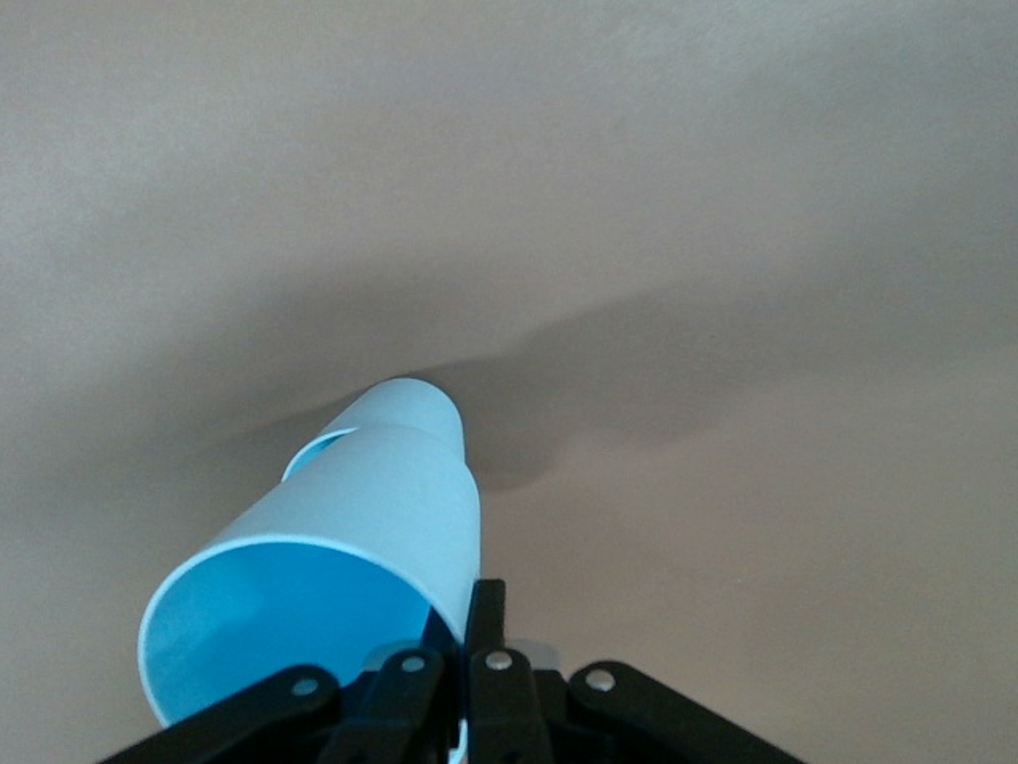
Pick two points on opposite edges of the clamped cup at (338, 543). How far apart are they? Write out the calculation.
Real size ≈ 8.9 cm
Edges: (145, 613), (477, 493)
Apparent size = √((477 − 145)² + (613 − 493)²) = 353 px
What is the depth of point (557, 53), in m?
0.255
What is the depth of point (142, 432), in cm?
32.1
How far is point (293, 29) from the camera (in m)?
0.253
